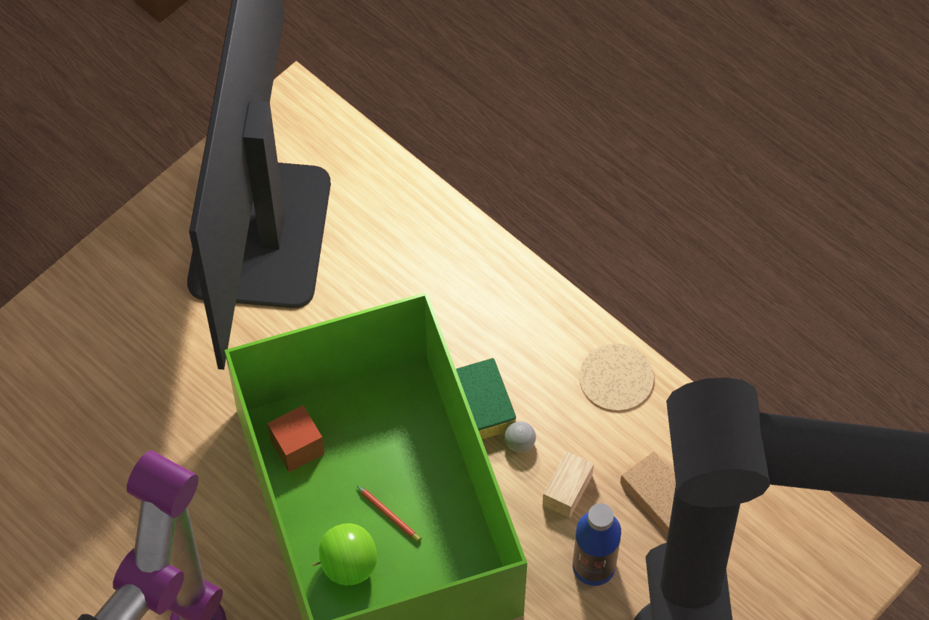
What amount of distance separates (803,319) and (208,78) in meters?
1.133

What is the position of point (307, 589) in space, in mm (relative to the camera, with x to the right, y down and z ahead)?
(-194, 344, 2759)

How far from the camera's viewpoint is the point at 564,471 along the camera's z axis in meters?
2.800

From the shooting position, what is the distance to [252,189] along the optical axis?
2855 mm

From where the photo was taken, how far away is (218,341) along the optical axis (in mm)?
2707

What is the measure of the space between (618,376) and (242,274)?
51.7 centimetres

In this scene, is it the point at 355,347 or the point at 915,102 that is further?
the point at 915,102

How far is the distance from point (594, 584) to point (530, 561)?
0.085m

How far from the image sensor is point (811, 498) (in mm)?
2822

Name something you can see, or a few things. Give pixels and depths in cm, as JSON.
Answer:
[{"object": "coaster", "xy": [616, 377], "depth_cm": 289.9}, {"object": "monitor", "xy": [255, 179], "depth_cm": 283.3}]

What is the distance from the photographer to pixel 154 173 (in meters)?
3.882

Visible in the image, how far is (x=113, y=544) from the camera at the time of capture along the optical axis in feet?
9.157

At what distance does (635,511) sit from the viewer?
2.813 metres

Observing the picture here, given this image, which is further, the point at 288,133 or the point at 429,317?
the point at 288,133

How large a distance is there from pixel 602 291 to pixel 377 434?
3.252 feet

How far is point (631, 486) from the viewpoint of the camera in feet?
9.205

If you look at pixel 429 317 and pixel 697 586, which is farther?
pixel 429 317

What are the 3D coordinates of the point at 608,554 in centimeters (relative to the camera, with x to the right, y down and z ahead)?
(17.3, 29.3, 268.3)
